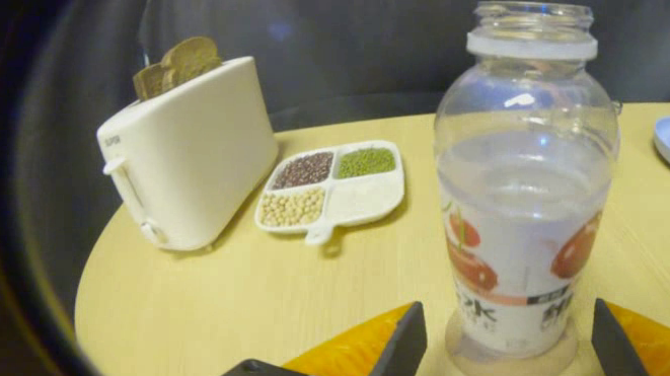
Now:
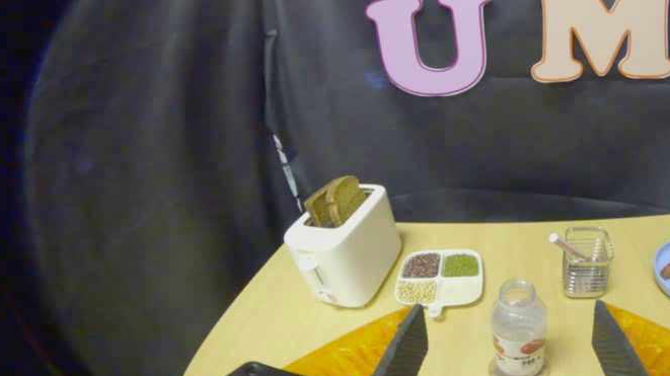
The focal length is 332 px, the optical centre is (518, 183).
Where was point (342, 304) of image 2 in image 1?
[175, 246]
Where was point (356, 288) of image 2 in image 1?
[192, 212]
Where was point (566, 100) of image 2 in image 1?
out of view
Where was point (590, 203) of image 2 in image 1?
hidden
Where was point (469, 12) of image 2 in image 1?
out of view
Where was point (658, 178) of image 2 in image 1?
[616, 72]
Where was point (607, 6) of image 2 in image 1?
out of view
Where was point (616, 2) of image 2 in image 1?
out of view
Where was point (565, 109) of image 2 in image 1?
out of view
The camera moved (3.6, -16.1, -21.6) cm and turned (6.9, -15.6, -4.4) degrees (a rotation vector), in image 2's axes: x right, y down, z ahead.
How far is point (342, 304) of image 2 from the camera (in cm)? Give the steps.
In image 1: (175, 246)
Lens distortion: too large to triangulate
Depth by eye ~ 45.8 cm
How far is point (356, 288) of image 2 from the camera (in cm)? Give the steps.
In image 1: (192, 212)
Lens distortion: too large to triangulate
Depth by eye ~ 45.6 cm
